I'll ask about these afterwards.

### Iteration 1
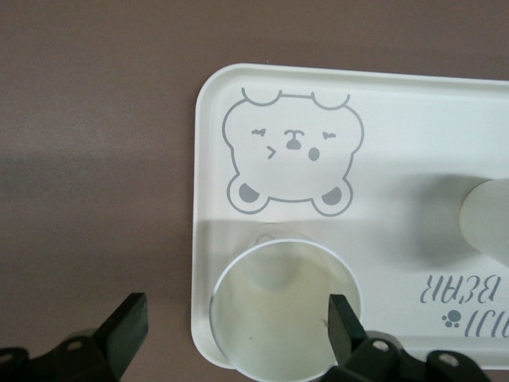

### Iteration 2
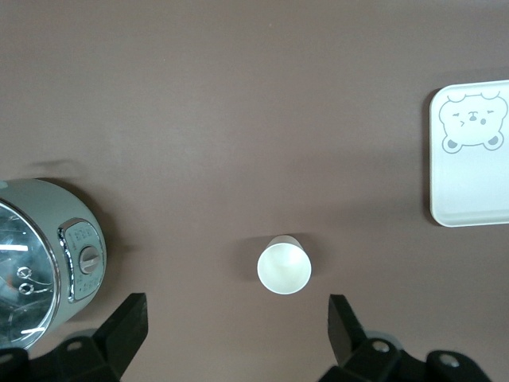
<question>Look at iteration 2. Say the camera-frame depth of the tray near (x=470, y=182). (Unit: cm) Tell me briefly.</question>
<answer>48.8 cm.</answer>
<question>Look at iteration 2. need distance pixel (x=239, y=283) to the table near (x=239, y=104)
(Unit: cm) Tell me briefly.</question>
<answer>approx 30.0 cm</answer>
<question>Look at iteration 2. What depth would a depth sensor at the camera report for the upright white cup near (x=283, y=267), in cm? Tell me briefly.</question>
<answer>46.8 cm from the camera.</answer>
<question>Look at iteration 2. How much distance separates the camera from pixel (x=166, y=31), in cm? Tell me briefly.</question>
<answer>Close to 48.5 cm.</answer>
